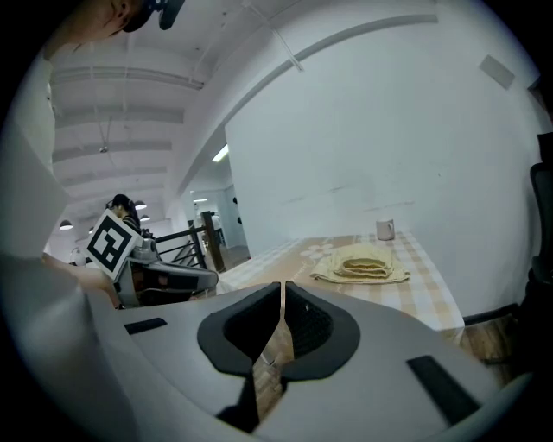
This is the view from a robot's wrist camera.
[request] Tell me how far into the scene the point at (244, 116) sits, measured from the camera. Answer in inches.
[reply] It's roughly 42.6 in from the lens.
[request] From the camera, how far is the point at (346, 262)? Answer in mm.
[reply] 333 mm.
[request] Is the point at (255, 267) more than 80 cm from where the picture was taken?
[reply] No
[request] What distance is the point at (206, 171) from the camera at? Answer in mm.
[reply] The depth is 4188 mm.
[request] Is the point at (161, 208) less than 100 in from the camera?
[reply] No
